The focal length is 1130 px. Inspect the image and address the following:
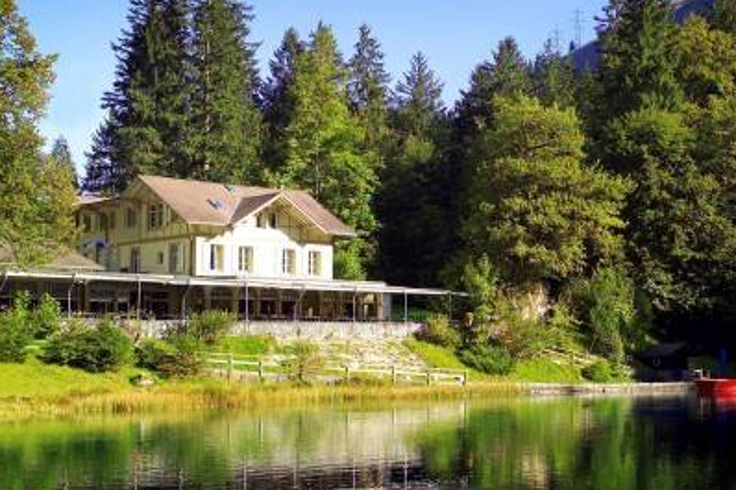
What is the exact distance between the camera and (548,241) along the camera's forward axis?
75.2 m

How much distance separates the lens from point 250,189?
76591 mm

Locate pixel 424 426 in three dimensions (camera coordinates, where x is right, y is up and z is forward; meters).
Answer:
(2.17, -6.96, 43.32)

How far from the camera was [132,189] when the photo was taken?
240 ft

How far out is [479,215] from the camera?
75.8 m

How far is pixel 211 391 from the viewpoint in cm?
5025

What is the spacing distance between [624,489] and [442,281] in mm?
51956

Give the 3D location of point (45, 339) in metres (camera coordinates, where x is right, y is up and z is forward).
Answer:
(-15.30, -4.49, 54.75)

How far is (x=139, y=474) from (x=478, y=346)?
4187cm

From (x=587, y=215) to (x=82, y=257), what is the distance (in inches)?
1265

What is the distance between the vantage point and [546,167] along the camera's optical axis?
73.5 meters

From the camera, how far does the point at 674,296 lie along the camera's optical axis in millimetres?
78145

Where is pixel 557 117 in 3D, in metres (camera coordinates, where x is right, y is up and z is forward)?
(12.70, 8.55, 75.38)

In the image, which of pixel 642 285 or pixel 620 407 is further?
pixel 642 285

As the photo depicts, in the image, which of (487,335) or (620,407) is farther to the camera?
(487,335)

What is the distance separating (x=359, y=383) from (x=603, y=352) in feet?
71.2

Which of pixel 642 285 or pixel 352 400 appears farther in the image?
pixel 642 285

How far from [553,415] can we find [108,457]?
2297 cm

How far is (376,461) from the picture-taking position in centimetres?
3224

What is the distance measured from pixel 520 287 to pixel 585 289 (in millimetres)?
4358

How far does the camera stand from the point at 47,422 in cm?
4208
